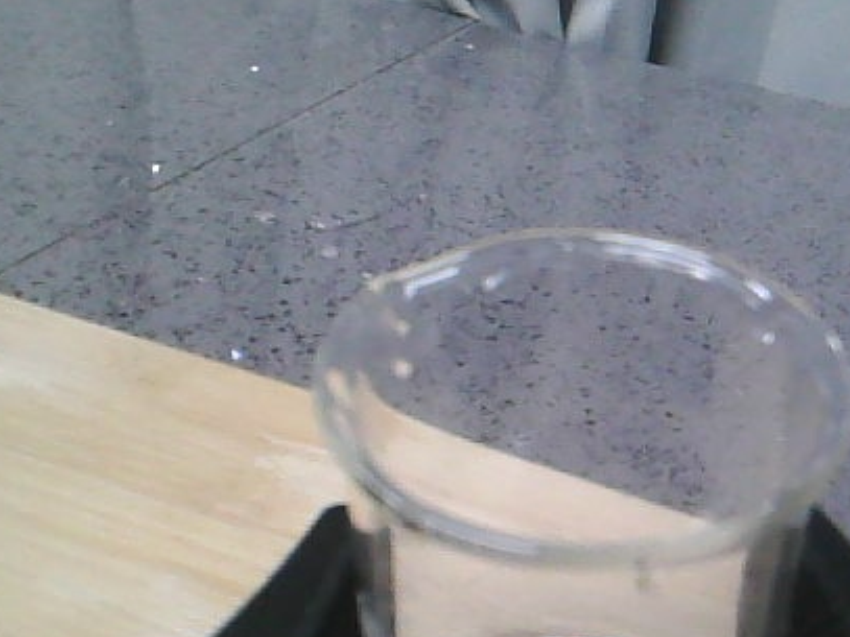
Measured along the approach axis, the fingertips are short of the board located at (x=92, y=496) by 0.04 m.
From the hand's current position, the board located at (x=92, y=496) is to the left.
